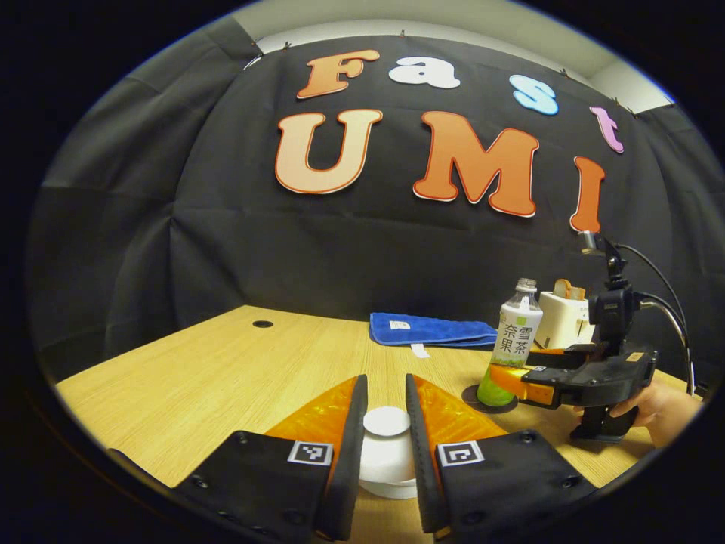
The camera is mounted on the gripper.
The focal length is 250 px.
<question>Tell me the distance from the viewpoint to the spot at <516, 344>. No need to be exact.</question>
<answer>10 in.</answer>
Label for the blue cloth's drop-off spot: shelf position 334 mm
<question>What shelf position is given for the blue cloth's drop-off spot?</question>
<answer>334 mm</answer>
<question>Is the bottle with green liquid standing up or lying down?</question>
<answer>It is standing upright, held by the gripper on the right.</answer>
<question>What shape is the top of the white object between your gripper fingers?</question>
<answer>Round.</answer>
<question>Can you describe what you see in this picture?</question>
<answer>A wooden table in front of a black curtain with colourful letters holds a blue cloth, a drink bottle and a white object between your jaws, while a hand works another gripper on the right.</answer>
